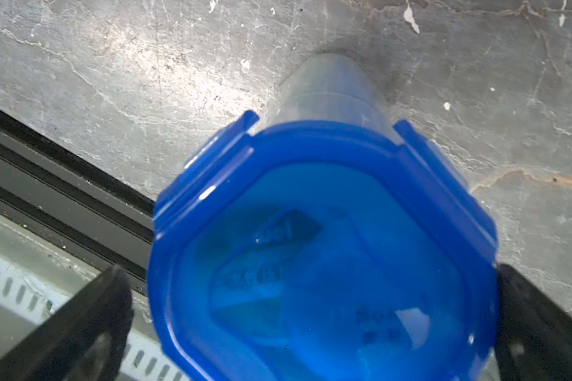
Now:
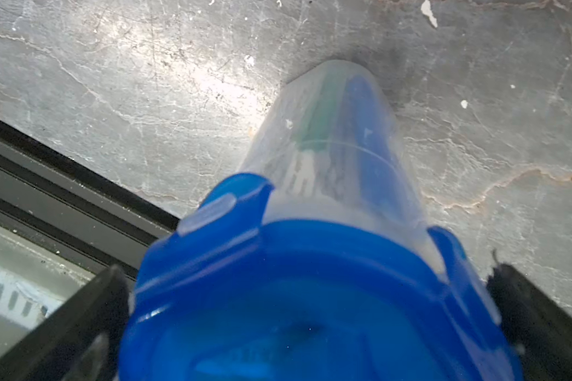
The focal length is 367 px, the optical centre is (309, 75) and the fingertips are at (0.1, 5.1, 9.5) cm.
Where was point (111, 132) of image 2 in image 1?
[117, 131]
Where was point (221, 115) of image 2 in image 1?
[219, 116]
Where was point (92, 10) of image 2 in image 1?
[102, 18]
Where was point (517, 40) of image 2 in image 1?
[495, 45]
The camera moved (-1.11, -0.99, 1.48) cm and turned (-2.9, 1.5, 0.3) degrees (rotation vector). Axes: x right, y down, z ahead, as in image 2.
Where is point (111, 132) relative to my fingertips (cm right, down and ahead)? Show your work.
Same point in image 1: (117, 131)
Lens distortion: small
With the camera's turn undone = (117, 131) rotated by (2.9, -1.5, -0.3) degrees = (106, 114)
Parallax in y = 114 - 132 = -18 px
Pixels from centre = 114 - 75 = 39 px
Depth = (focal length * move down - pixels from centre * move ahead) / parallax = (367 * (-0.99) - 39 * 1.48) / (-18) = (-363.33 - 57.72) / (-18) = -421.05 / (-18) = 23.4 cm
Right of the camera: about -12.6 cm
Down from the camera: about 3.4 cm
Offset = (right, down, depth) - fingertips = (-12.6, 3.4, 23.4) - (0.1, 5.1, 9.5) = (-12.7, -1.7, 13.9) cm
Is that point where the fingertips would close? no
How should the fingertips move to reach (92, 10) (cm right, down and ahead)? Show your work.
Same point in image 1: (102, 18)
Lens distortion: small, but non-square pixels can throw off triangulation
Depth: about 21.0 cm
Right of the camera: about -12.4 cm
Down from the camera: about -3.5 cm
Offset = (right, down, depth) - fingertips = (-12.4, -3.5, 21.0) - (0.1, 5.1, 9.5) = (-12.5, -8.6, 11.5) cm
Is that point where the fingertips would close? no
